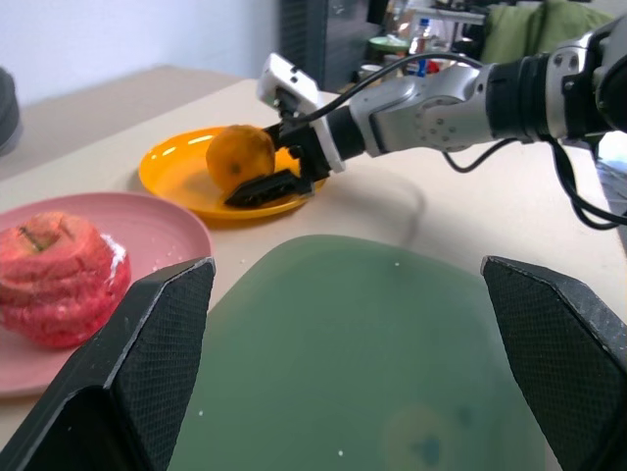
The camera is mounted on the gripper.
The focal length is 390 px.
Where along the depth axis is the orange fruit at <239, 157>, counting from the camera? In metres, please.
0.363m, roughly.
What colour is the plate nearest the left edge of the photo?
Pink
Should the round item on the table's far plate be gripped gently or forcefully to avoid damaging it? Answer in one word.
Gently
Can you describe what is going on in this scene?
A robot arm reaches across a pale table with its gripper at a round fruit on a plate. Another plate nearby holds a wrinkled, fruit-like object, and the dark fingers of the camera's own gripper frame the view. There is some clutter in the background.
